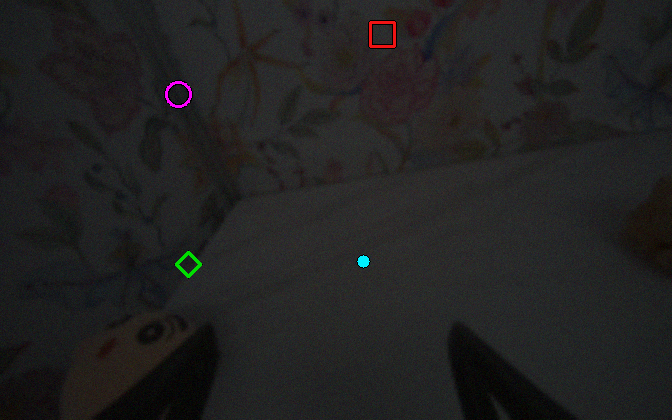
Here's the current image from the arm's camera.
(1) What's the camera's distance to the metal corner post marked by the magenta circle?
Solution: 489 mm.
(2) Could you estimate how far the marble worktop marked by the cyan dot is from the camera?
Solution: 347 mm.
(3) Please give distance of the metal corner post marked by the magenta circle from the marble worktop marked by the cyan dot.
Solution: 488 mm.
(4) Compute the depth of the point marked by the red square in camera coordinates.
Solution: 440 mm.
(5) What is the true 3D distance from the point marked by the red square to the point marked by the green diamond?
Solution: 571 mm.
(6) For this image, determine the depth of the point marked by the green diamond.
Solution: 490 mm.
